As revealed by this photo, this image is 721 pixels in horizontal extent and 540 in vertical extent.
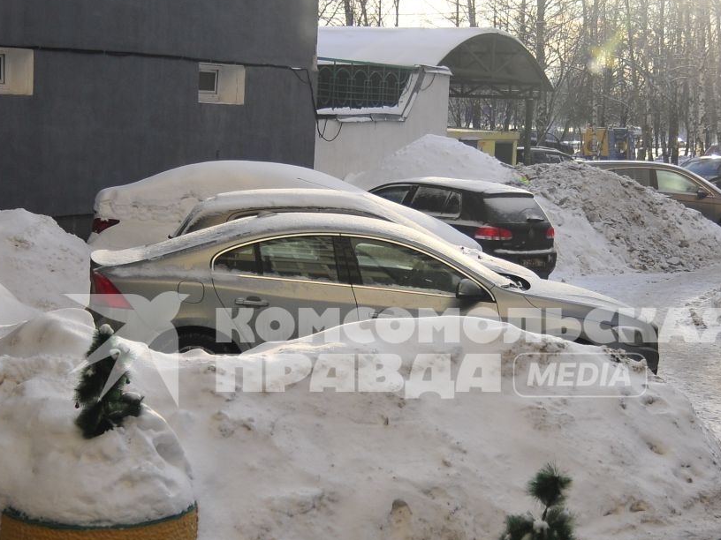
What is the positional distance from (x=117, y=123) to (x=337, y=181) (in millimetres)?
3118

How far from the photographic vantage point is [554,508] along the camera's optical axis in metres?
4.33

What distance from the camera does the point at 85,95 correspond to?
1809 cm

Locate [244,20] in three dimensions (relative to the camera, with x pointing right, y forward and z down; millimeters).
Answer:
(-1731, 20600, -3719)

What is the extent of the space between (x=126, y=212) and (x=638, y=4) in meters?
45.8

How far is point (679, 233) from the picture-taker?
87.0ft

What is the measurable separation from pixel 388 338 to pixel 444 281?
204 centimetres

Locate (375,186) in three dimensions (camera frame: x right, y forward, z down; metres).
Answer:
(0.24, 22.03, -1.34)

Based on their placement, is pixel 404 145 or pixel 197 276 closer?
pixel 197 276

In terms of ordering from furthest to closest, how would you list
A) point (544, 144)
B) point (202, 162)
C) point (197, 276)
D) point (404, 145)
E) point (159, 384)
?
point (544, 144) > point (404, 145) > point (202, 162) > point (197, 276) > point (159, 384)

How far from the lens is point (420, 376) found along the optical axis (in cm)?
813

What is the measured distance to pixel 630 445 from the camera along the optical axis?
27.3 ft

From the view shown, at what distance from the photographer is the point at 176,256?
10.00 m

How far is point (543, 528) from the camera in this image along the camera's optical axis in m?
4.24

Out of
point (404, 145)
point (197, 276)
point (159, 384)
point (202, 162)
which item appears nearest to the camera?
point (159, 384)

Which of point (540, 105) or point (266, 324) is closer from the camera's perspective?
point (266, 324)

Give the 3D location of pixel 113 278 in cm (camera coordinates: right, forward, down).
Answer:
(-180, 997, 7)

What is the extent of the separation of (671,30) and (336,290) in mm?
55648

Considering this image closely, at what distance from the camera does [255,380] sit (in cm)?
785

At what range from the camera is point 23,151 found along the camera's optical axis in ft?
56.8

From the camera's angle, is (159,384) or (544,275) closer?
(159,384)

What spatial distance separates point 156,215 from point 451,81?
19854 millimetres

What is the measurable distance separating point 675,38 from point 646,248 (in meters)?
40.4
